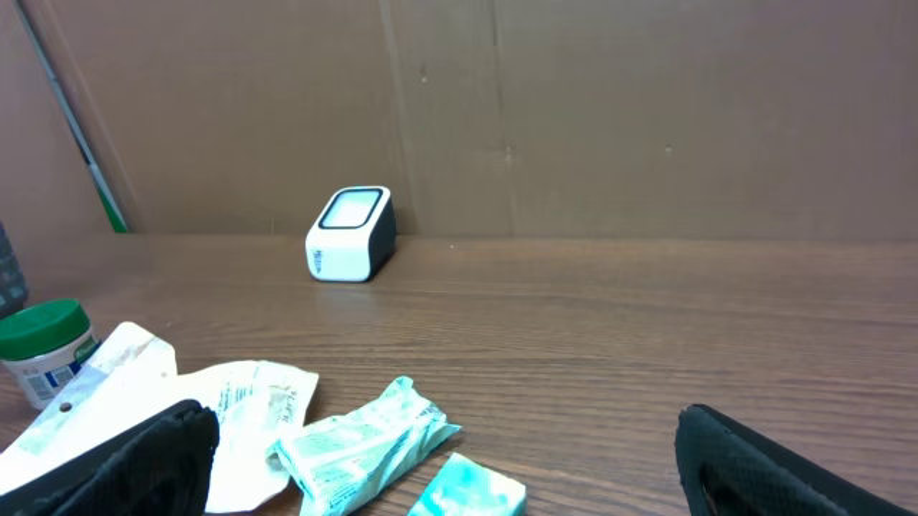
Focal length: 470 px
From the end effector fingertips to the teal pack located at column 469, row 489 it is 19.5 centimetres.
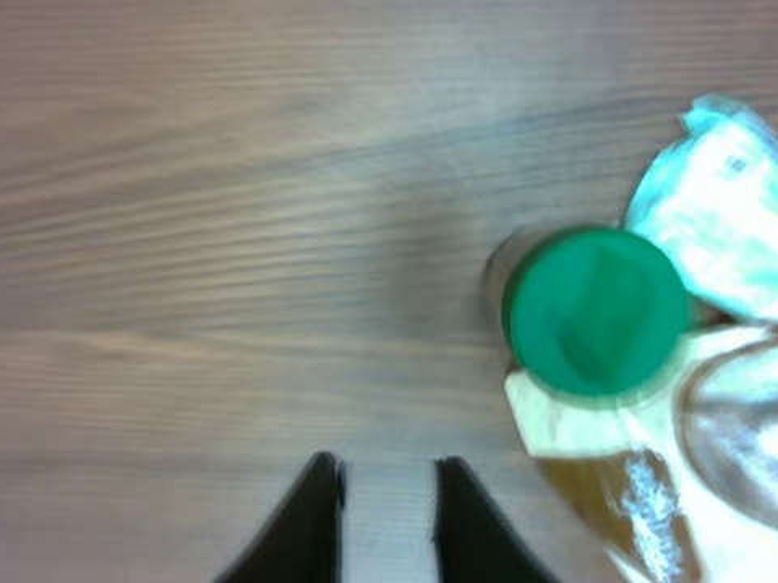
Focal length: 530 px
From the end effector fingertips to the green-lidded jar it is 13.0 centimetres.
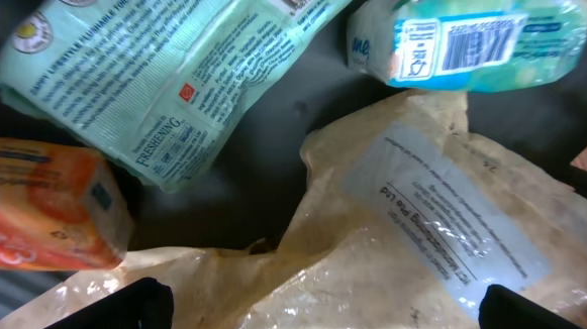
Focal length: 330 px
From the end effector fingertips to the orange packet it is 8.4 centimetres.
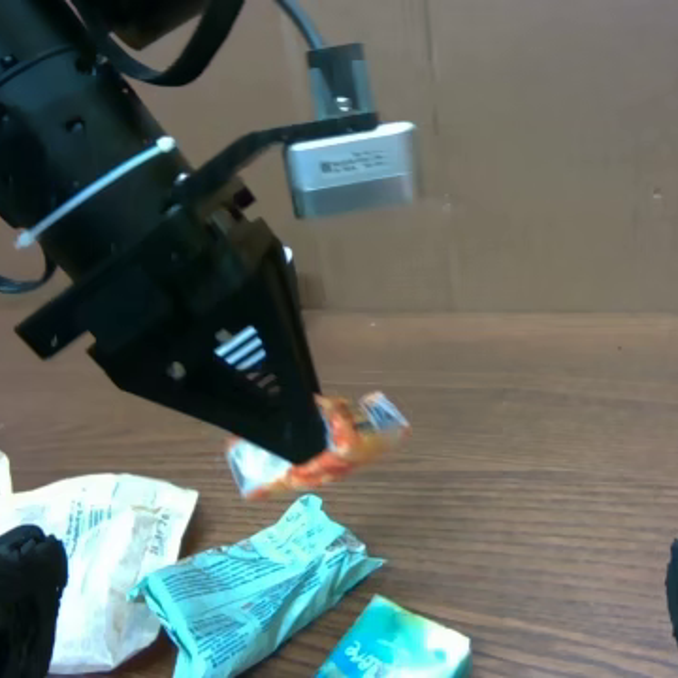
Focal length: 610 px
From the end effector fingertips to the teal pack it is 19.5 centimetres.
